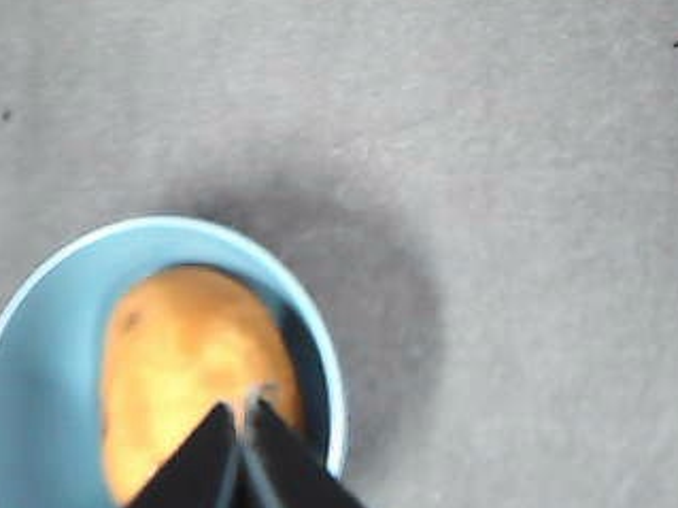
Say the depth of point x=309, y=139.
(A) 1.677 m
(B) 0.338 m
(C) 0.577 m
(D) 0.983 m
(B) 0.338 m

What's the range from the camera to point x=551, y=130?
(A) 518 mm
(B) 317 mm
(B) 317 mm

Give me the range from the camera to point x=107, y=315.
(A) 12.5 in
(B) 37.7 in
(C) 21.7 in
(A) 12.5 in

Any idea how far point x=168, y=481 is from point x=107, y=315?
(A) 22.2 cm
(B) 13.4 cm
(A) 22.2 cm

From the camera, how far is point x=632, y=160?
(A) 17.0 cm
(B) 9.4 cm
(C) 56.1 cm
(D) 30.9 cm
(D) 30.9 cm

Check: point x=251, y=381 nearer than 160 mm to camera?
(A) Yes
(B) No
(B) No

